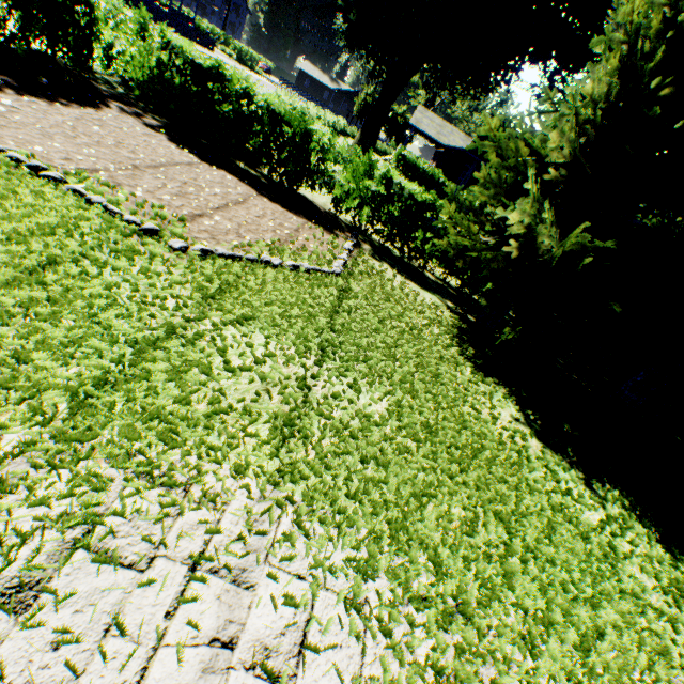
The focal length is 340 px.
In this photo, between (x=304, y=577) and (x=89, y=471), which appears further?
(x=304, y=577)

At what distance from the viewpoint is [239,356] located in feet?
11.7

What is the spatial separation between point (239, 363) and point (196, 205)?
379cm

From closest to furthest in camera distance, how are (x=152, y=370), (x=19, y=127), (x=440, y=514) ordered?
1. (x=152, y=370)
2. (x=440, y=514)
3. (x=19, y=127)

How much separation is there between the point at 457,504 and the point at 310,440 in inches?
63.8

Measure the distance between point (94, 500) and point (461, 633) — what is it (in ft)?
8.52

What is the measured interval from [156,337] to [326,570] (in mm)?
2463

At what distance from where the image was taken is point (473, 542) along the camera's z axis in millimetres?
3182

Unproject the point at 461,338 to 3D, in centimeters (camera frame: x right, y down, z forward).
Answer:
(243, -8, 698)

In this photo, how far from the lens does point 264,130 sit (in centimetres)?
930

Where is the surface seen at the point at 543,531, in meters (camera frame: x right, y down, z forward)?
(2.18, 2.05, 3.70)

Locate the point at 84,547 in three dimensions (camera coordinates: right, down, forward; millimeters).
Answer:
(-1386, 1109, 1844)

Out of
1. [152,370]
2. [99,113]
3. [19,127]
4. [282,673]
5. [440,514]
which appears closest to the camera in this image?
[282,673]

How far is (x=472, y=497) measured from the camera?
11.8ft

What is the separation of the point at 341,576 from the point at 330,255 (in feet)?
19.2

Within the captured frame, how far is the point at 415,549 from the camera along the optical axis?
2781mm

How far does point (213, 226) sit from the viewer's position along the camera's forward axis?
5598 millimetres

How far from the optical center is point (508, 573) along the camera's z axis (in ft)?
10.1

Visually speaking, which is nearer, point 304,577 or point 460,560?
point 304,577

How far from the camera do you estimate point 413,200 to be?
9289 mm

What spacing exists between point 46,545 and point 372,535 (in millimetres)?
2073

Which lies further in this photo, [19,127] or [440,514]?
[19,127]

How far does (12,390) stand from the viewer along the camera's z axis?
2275 mm
